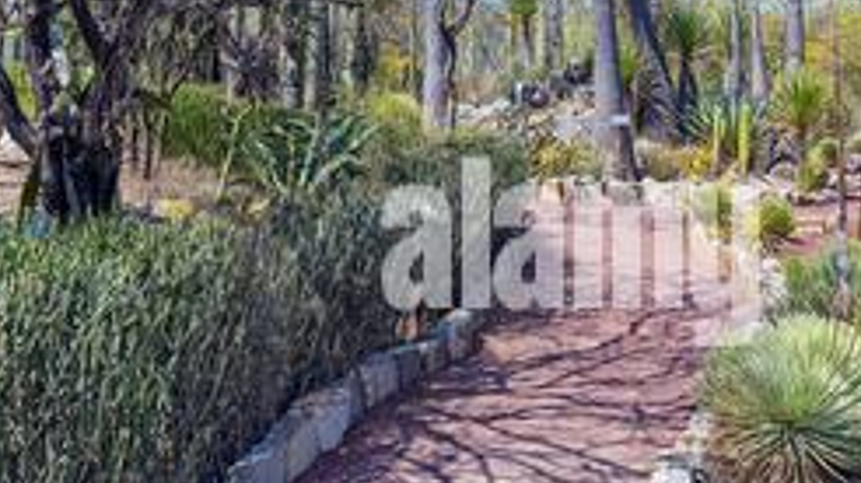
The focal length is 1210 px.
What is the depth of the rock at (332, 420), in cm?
555.7
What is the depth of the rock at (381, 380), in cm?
629.7
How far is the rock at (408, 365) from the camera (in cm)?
665.4
